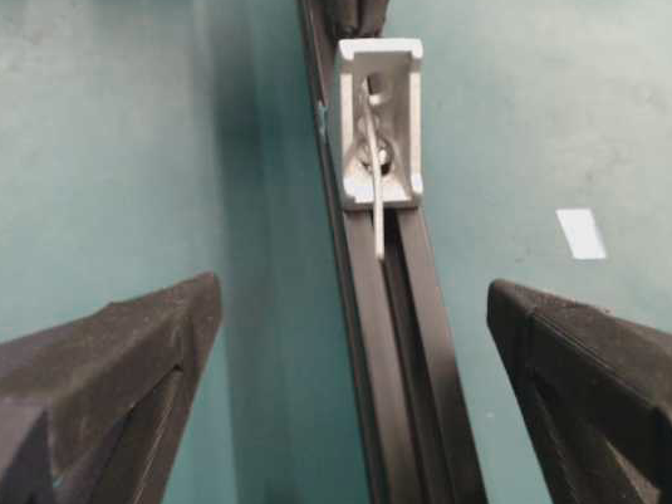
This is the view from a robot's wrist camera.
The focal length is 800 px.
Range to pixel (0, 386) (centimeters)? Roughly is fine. I'd say 10 cm.
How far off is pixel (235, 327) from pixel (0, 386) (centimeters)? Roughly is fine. Around 10 cm, point to point.
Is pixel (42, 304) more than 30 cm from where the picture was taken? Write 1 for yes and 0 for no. 0
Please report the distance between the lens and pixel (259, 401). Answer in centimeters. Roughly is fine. 19 cm from the camera.
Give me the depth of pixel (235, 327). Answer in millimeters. 204 mm.
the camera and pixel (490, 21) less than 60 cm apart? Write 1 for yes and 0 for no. 1
